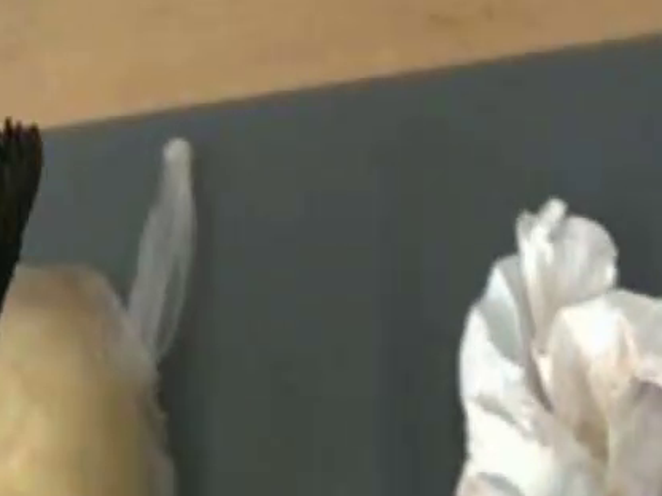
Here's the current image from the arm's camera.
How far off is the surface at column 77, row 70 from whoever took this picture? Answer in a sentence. I'd estimate 31.3 centimeters.
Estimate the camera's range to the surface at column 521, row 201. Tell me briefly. Looks like 22.6 centimeters.
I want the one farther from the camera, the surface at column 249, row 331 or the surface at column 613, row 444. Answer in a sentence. The surface at column 249, row 331 is the farther one.
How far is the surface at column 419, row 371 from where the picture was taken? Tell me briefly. Approximately 20.6 centimeters.
